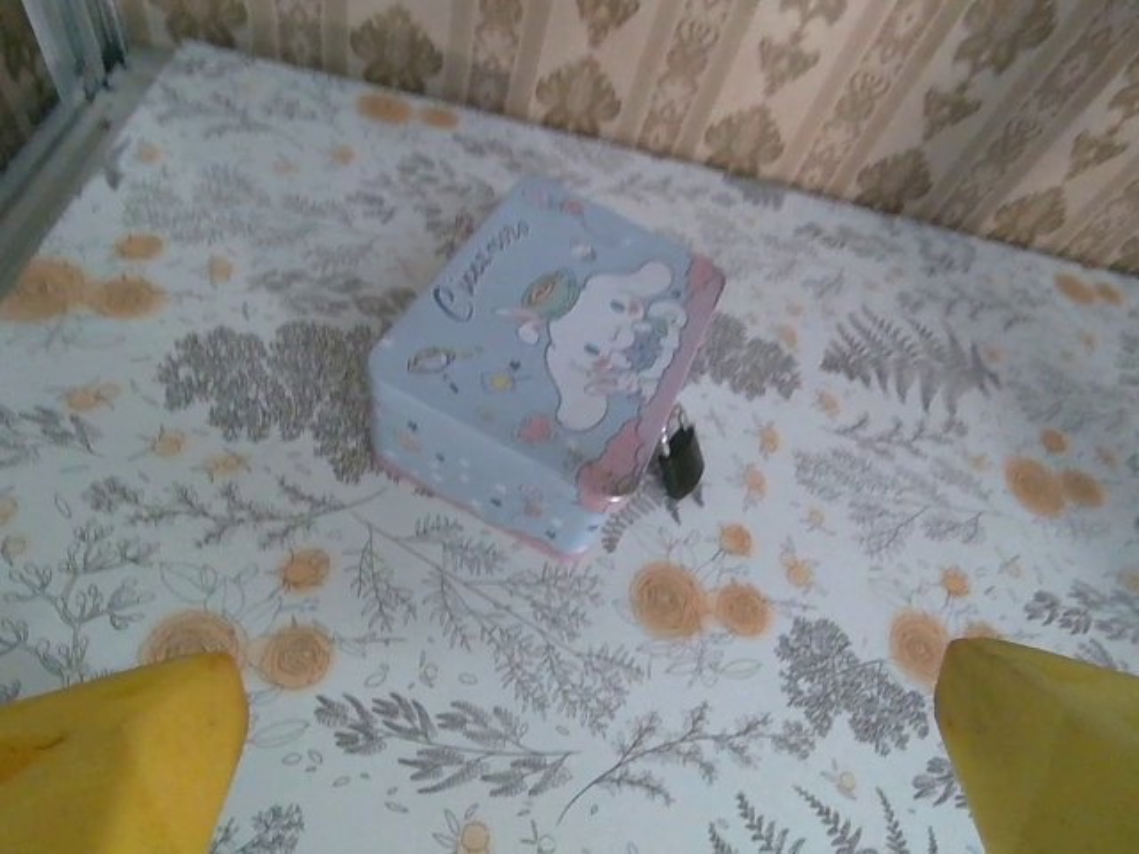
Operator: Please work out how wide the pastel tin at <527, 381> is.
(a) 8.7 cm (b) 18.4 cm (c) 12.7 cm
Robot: c
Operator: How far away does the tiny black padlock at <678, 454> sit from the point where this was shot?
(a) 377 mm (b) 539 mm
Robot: a
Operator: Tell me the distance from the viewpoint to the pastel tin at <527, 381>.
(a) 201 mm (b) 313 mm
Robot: b
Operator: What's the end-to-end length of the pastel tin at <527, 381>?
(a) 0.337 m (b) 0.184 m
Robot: b
